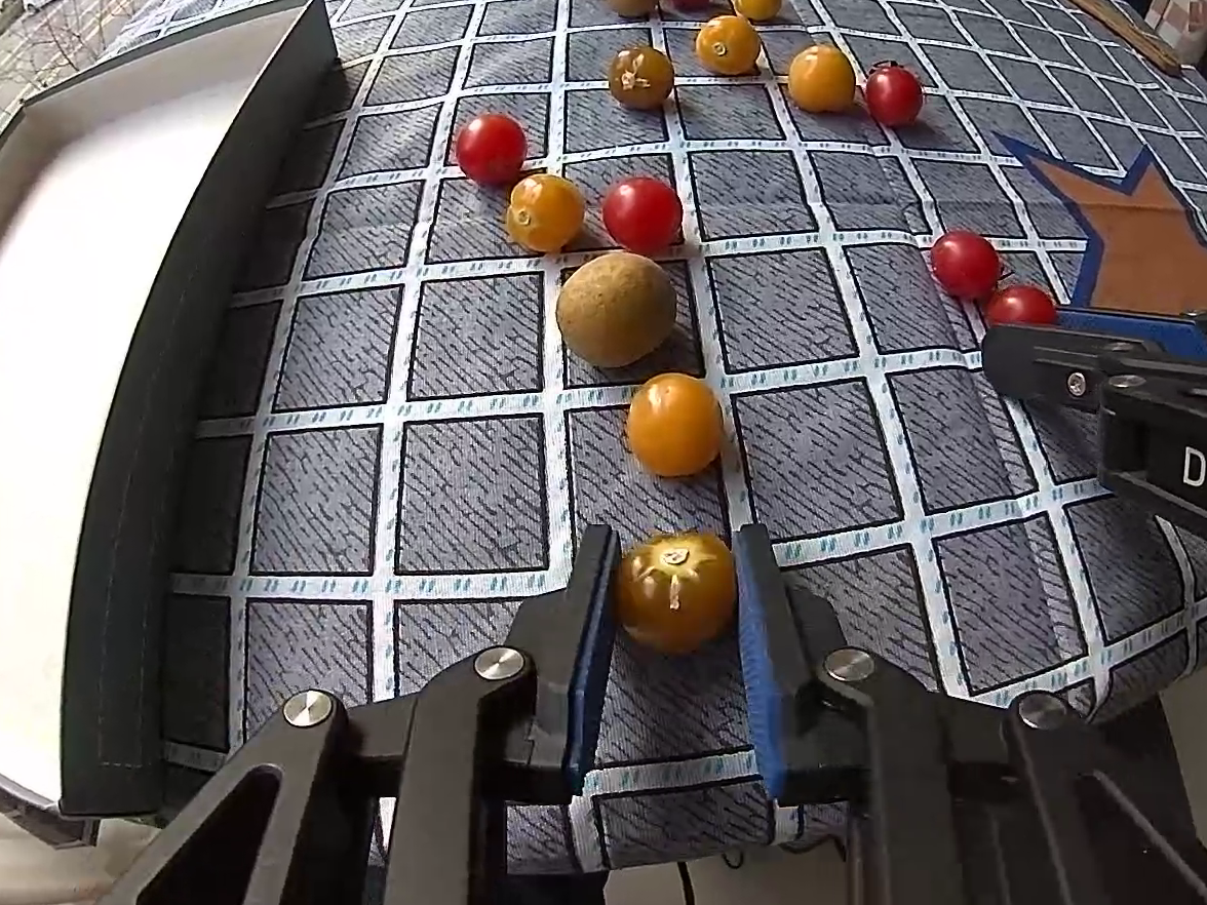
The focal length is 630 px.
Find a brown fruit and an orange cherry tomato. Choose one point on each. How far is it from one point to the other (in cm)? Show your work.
Brown fruit: pixel (616, 307), depth ≈ 13.6 cm
Orange cherry tomato: pixel (672, 427), depth ≈ 12.8 cm
Gap across the image ≈ 2.8 cm
Depth gap = 13.6 - 12.8 = 0.8 cm
Straight-line distance = sqrt(gap across the image^2 + depth gap^2) = sqrt(2.8^2 + 0.8^2) = 2.9 cm
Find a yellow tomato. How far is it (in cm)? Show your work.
Pixel: (547, 205)
Edge pixels: (508, 205), (582, 220)
Apparent size = sqrt((582 - 508)^2 + (220 - 205)^2) = 76 px
Real size ≈ 2.0 cm
Depth = focal length * real size / apparent size = 630 * 2.0 / 76 = 16.6 cm
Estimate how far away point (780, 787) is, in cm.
6.4
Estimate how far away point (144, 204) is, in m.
0.173
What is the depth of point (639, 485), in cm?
13.8
